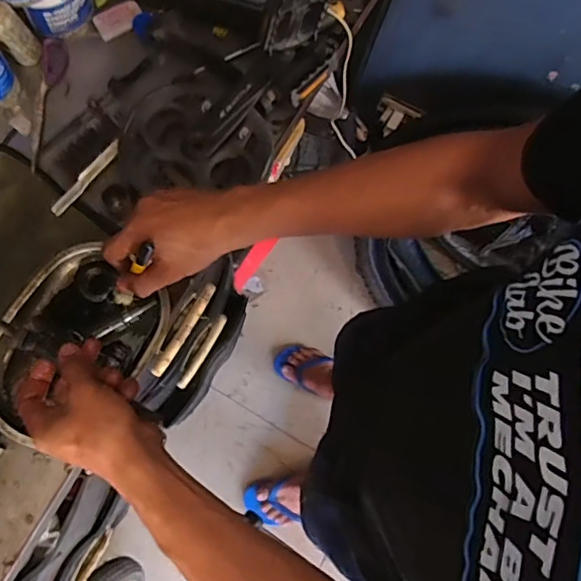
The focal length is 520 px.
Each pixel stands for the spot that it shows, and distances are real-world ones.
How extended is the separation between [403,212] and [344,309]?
1.045 metres

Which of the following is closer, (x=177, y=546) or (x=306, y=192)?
(x=177, y=546)

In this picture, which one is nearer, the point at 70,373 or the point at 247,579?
the point at 247,579

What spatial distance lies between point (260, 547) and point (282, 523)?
1.013 metres

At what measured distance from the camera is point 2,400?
20.74 inches

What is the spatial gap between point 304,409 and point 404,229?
1.034 m

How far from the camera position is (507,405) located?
0.282m

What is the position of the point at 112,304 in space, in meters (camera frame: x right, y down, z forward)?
(-0.200, 0.015, 0.572)

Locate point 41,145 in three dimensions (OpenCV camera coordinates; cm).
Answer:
(-32.0, -18.7, 63.0)

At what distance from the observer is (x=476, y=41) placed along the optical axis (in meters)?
1.038

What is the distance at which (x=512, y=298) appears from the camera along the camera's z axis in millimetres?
299

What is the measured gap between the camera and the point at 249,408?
142.1 cm

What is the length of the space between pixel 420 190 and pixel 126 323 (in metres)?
0.337

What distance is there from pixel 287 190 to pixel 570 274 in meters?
0.259

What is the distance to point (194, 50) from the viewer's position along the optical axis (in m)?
0.645

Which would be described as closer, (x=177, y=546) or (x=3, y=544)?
(x=177, y=546)

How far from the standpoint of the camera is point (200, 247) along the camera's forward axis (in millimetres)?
465

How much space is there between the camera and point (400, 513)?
1.539 ft

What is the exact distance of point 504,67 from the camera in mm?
1062

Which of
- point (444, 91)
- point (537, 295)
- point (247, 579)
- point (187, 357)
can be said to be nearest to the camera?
point (537, 295)

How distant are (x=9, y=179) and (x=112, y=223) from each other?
0.456 feet

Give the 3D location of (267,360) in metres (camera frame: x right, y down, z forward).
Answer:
(-0.066, 0.187, 1.458)

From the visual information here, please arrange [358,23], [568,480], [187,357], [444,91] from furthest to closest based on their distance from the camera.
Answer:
[444,91] > [187,357] > [358,23] > [568,480]
